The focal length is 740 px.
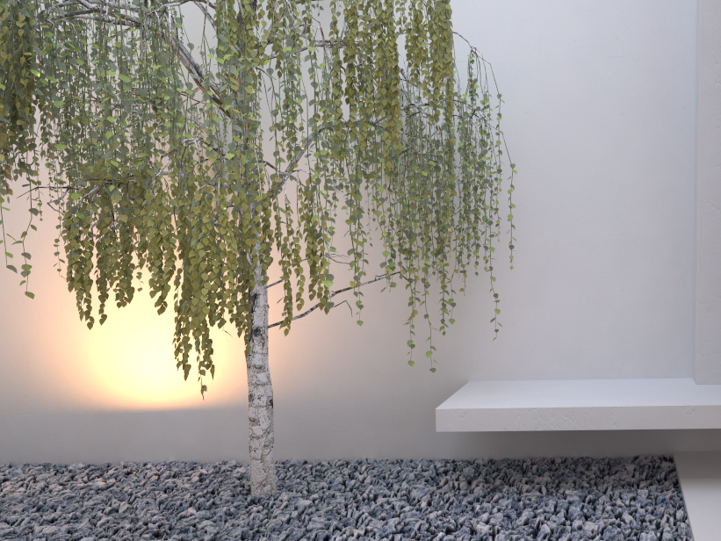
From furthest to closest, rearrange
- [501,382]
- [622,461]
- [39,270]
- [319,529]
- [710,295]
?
[39,270]
[501,382]
[622,461]
[710,295]
[319,529]

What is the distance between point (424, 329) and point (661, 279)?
1.25m

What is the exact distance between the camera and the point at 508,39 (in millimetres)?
3742

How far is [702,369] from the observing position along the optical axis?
10.7ft

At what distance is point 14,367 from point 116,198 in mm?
2263

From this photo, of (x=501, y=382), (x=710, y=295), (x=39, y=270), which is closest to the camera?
(x=710, y=295)

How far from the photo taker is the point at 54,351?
459 centimetres

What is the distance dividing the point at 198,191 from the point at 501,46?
1.85 m

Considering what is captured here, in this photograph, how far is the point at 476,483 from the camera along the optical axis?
11.0ft

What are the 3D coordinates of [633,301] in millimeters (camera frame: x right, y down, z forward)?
(1332, 143, 3547)

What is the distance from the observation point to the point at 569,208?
144 inches

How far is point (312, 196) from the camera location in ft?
8.82

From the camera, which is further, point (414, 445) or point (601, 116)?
point (414, 445)

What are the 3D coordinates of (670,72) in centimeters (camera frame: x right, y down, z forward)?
(146, -100, 347)

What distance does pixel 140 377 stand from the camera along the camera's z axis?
4.44 m

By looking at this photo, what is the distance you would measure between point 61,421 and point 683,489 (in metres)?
3.34

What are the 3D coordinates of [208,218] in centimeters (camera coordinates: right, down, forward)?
(-43, -15, 243)

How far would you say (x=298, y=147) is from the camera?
110 inches

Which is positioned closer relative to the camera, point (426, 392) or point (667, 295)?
point (667, 295)

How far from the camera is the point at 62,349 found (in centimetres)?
458

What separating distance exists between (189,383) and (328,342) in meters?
0.78

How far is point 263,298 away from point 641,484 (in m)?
1.92
